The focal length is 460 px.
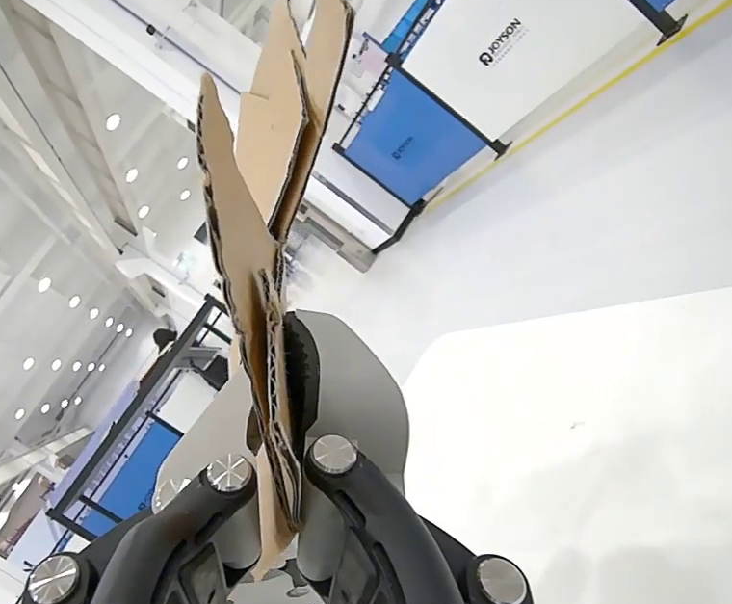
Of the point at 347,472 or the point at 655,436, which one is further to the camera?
the point at 655,436

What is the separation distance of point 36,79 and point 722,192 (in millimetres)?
4982

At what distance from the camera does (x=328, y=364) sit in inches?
4.56

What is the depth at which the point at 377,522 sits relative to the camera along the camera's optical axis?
0.076 metres

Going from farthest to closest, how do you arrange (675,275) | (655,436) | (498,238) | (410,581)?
1. (498,238)
2. (675,275)
3. (655,436)
4. (410,581)

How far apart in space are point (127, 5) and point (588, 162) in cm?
297.4

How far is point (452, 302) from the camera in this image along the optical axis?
2666 mm

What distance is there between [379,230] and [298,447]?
4.457m

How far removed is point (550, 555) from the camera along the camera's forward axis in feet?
1.123

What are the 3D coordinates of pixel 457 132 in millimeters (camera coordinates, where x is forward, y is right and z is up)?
(3793, 676, 1309)

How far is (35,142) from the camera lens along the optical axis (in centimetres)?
390.2

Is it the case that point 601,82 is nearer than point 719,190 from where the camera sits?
No

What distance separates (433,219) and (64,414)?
5.059 meters

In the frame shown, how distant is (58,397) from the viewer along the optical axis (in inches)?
212.10

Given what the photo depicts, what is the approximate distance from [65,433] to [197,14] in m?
5.024

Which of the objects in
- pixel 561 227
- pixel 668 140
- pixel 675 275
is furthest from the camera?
pixel 561 227

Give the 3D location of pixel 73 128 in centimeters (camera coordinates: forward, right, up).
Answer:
(449.2, -299.7, 177.6)

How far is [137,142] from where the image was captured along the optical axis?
5251mm

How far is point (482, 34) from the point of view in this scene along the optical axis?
3.124 metres

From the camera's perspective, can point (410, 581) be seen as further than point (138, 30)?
No

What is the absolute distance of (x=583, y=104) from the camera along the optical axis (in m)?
2.939

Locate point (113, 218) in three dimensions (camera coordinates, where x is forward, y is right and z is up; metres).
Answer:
(5.605, -3.235, 1.060)

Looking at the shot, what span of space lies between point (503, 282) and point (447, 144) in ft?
6.565
